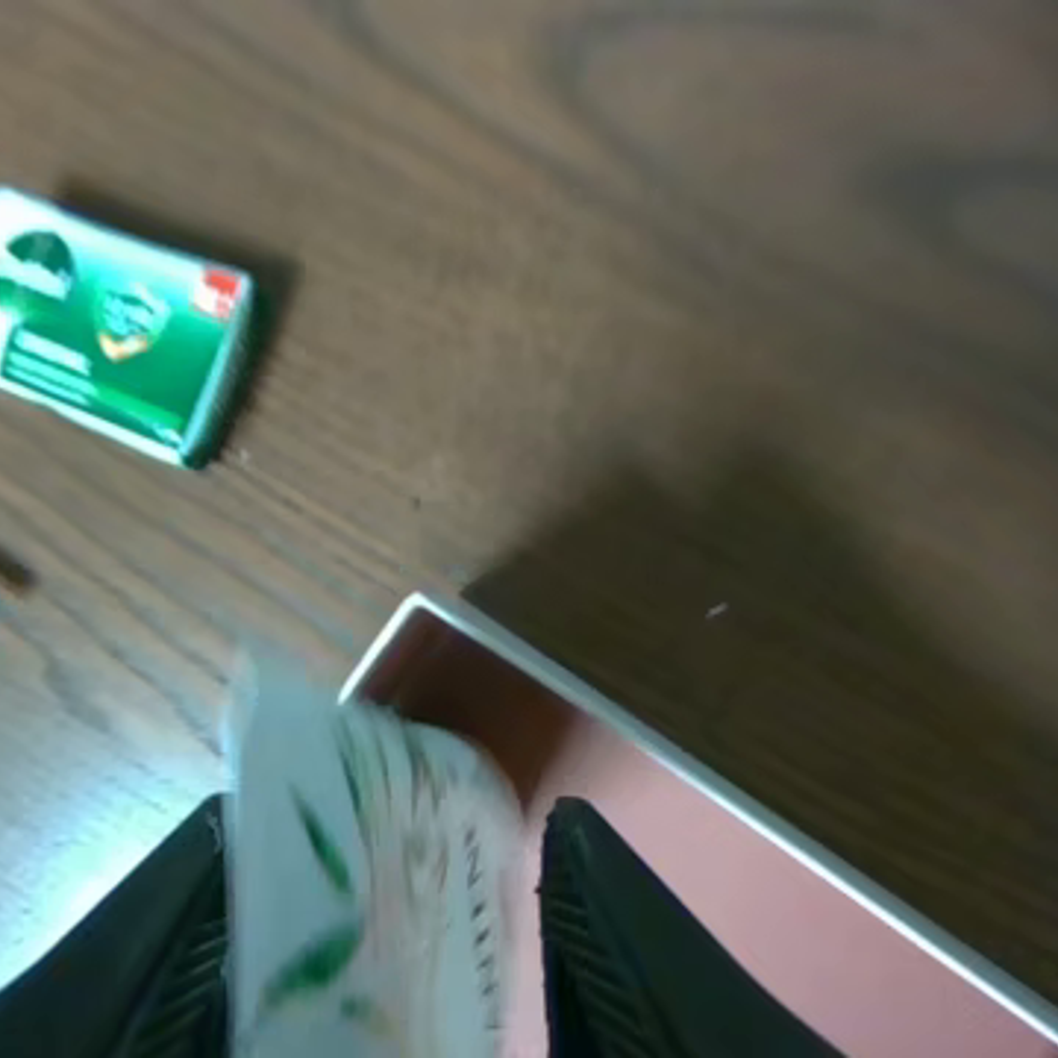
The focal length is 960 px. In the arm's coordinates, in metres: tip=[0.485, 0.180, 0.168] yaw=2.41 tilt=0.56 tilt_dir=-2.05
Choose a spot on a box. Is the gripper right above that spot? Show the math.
Box: at (859, 965)
Where the gripper would land: (490, 721)
Error right in the image ≈ 0.096 m
Error up in the image ≈ -0.062 m
Image right, in the arm's axes = (cos(yaw), sin(yaw)) = (cos(2.41), sin(2.41)) = (-0.744, 0.668)
Image up, in the arm's axes = (-sin(yaw), cos(yaw)) = (-0.668, -0.744)
Move = error right × image right + error up × image up = 0.096 × (-0.744, 0.668) + (-0.062) × (-0.668, -0.744) = (-0.030, 0.110) m
New position = tip + move = (0.485, 0.180) + (-0.030, 0.110) = (0.455, 0.290) m
Distance to move = √((-0.030)² + 0.110²) = 0.114 m
Lined up (within 0.02 m)? 0.114 ≥ 0.02, so no
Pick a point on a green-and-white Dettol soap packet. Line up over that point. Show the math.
Green-and-white Dettol soap packet: at (89, 321)
Where the gripper would land: (490, 721)
Error right in the image ≈ -0.109 m
Error up in the image ≈ 0.111 m
Image right, in the arm's axes = (cos(yaw), sin(yaw)) = (cos(2.41), sin(2.41)) = (-0.744, 0.668)
Image up, in the arm's axes = (-sin(yaw), cos(yaw)) = (-0.668, -0.744)
Move = error right × image right + error up × image up = -0.109 × (-0.744, 0.668) + 0.111 × (-0.668, -0.744) = (0.007, -0.155) m
New position = tip + move = (0.485, 0.180) + (0.007, -0.155) = (0.492, 0.025) m
Distance to move = √(0.007² + (-0.155)²) = 0.155 m
Lined up before the move (within 0.02 m)? 0.155 ≥ 0.02, so no
